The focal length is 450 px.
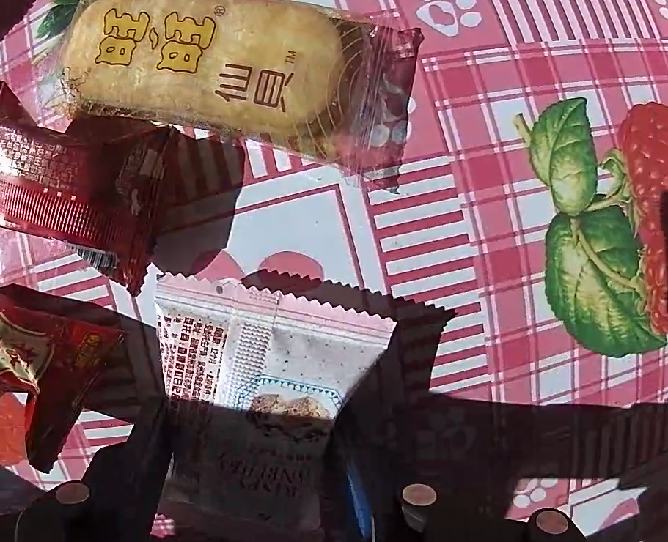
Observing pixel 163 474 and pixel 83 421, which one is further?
pixel 83 421

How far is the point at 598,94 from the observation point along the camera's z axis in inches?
4.12

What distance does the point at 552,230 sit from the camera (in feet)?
0.360

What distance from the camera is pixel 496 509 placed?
123 millimetres

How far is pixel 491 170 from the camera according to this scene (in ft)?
0.350

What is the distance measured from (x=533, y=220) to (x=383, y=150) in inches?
1.68

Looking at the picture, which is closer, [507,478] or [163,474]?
[163,474]

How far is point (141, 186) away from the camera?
0.321ft

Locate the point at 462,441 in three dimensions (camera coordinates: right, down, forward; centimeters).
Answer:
(3.8, 4.7, 11.8)

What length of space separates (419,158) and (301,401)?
0.206 feet

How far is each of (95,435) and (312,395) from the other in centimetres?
7.0

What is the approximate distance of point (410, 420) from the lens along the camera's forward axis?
0.117 meters

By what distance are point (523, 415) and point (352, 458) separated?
60mm

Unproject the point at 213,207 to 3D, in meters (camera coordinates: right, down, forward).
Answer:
(-0.029, -0.015, 0.106)

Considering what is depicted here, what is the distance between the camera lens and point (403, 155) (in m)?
0.105

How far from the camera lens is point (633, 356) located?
0.117 m

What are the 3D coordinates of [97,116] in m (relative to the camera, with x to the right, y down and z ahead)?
(-0.056, -0.039, 0.096)

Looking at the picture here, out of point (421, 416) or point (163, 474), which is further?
point (421, 416)

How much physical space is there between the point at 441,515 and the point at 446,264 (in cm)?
6.1

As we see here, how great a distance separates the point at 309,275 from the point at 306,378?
1.00 inches

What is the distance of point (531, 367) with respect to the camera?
0.378 feet
